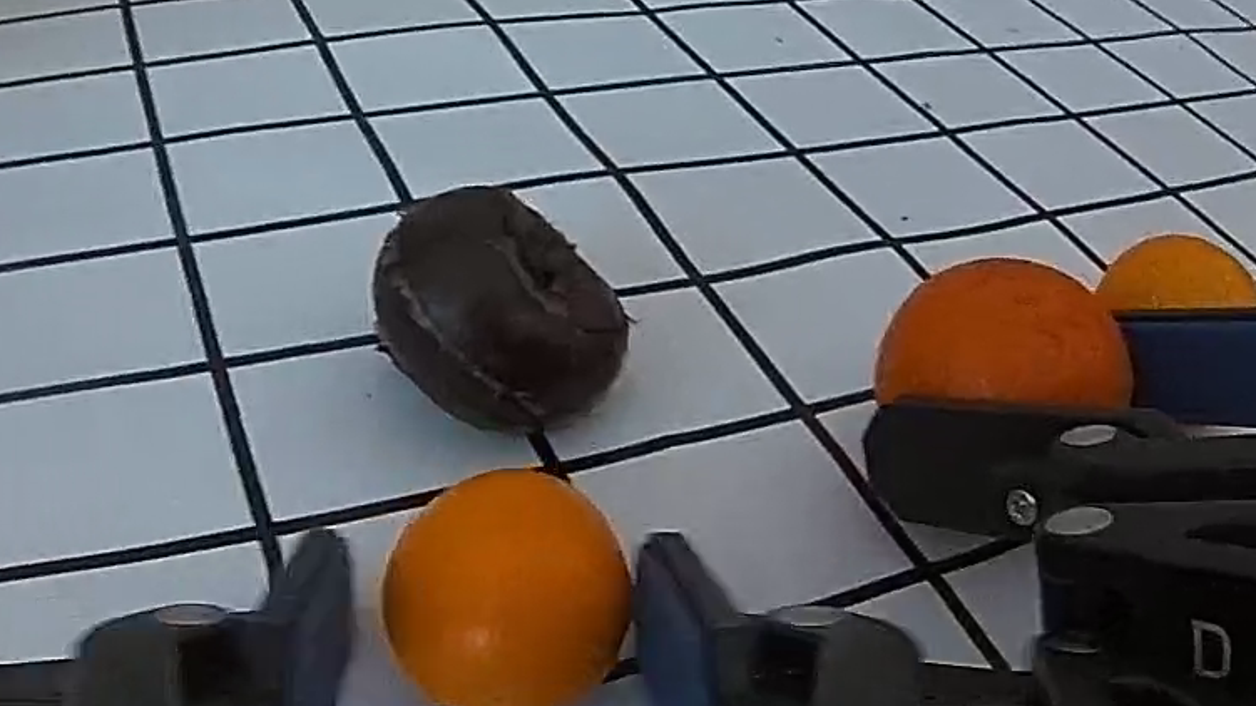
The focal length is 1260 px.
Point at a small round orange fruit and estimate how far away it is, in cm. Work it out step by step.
Location: (510, 581)
Opposite edges: (403, 666), (611, 528)
Size in the image = sqrt((611 - 403)**2 + (666 - 528)**2) = 250 px
True size ~ 2.9 cm
Distance from the camera = focal length * true size / size in the image = 1260 * 2.9 / 250 = 14.6 cm
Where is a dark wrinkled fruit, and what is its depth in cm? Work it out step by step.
Location: (492, 308)
Opposite edges: (399, 219), (587, 408)
Size in the image = sqrt((587 - 399)**2 + (408 - 219)**2) = 267 px
True size ~ 4.2 cm
Distance from the camera = focal length * true size / size in the image = 1260 * 4.2 / 267 = 19.8 cm
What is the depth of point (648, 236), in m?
0.255
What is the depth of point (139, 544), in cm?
17.9
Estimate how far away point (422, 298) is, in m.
0.190
